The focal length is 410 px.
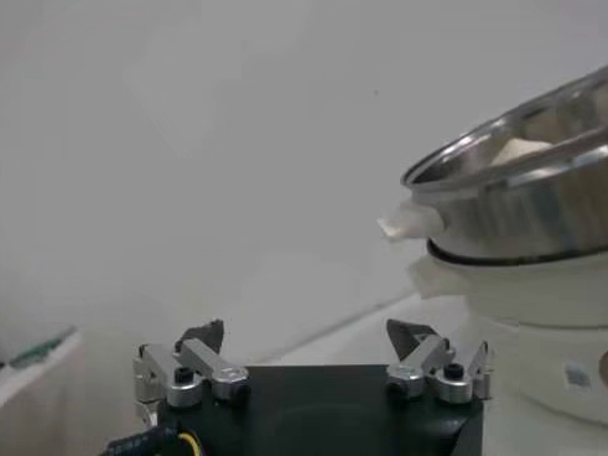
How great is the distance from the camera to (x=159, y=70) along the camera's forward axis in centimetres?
63.4

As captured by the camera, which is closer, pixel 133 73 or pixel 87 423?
pixel 133 73

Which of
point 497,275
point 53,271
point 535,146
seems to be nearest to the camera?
point 497,275

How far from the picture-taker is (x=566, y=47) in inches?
25.10

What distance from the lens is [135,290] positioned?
698 mm

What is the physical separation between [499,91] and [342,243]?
13.44 inches

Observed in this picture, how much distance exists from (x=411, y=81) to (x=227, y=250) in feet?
1.321

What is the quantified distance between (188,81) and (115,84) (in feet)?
0.392

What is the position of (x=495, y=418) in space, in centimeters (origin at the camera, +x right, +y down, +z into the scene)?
(17.0, 16.9, 36.6)

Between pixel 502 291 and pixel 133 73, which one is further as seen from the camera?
pixel 133 73

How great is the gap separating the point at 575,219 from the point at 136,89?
620 mm

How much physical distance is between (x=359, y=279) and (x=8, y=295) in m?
0.626

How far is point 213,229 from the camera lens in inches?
26.82

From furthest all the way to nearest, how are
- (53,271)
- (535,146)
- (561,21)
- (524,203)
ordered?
(53,271)
(561,21)
(535,146)
(524,203)

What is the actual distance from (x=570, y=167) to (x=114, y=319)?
2.313 ft

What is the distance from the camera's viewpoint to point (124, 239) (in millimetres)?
683

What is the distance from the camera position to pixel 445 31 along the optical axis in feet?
2.062

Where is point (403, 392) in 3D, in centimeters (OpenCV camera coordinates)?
(3.7, 6.1, 15.3)

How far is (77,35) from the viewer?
624 millimetres

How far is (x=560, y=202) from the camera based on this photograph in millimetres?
254

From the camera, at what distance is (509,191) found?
10.60 inches

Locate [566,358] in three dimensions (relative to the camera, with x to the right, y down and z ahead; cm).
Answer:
(19.0, 9.5, 30.1)

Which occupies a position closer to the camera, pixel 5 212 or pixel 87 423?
pixel 5 212
